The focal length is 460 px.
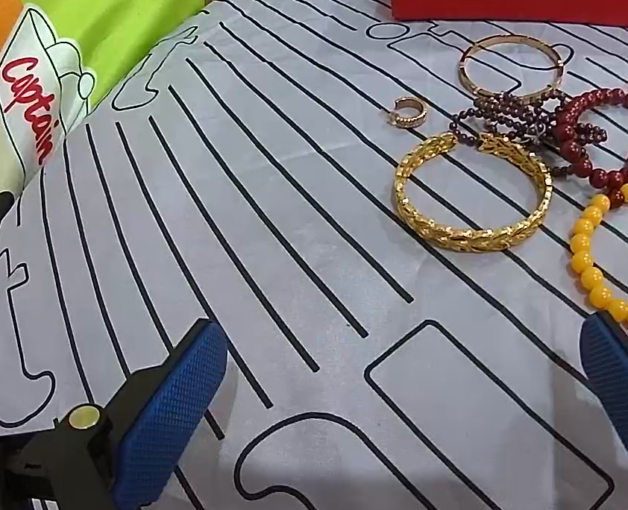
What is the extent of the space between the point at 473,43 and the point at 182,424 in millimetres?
225

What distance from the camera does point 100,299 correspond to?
170 mm

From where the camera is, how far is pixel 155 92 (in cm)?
25.2

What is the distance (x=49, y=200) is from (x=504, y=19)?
27.8 centimetres

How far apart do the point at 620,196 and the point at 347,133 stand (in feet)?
0.39

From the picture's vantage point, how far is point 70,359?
155 mm

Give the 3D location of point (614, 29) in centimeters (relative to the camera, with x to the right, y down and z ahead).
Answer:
(17.9, -13.4, 20.9)

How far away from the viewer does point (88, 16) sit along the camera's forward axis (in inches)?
10.47

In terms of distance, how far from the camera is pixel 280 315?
152mm

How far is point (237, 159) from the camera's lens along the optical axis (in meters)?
0.20

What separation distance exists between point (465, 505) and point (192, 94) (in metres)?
0.23

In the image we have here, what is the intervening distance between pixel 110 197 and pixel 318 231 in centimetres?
10.7

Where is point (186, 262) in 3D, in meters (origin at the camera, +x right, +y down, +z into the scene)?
(-0.049, 0.004, 0.173)

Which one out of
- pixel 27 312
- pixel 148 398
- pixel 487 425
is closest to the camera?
pixel 148 398

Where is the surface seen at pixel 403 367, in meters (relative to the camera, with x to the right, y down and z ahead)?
(0.025, 0.034, 0.132)

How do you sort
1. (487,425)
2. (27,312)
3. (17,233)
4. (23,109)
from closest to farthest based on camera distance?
(487,425), (27,312), (17,233), (23,109)

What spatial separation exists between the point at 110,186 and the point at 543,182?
0.19m

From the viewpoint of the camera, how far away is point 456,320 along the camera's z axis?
137mm

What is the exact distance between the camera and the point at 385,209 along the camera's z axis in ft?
0.55

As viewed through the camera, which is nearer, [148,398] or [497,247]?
[148,398]

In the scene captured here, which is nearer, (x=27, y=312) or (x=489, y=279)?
(x=489, y=279)

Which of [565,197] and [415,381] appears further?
[565,197]

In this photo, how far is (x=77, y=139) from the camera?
24.2cm
